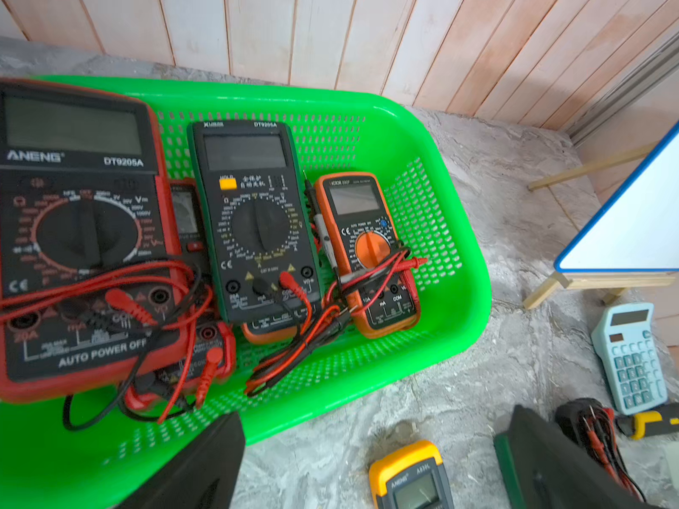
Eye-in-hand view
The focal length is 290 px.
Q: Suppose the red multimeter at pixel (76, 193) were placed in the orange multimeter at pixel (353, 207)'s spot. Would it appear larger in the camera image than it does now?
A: no
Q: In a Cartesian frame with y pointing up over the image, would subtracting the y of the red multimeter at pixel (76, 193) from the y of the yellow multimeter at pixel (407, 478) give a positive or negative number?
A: negative
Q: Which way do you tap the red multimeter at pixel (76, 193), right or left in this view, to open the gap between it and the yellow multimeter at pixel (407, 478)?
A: left
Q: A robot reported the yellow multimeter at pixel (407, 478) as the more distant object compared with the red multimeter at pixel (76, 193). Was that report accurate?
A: yes
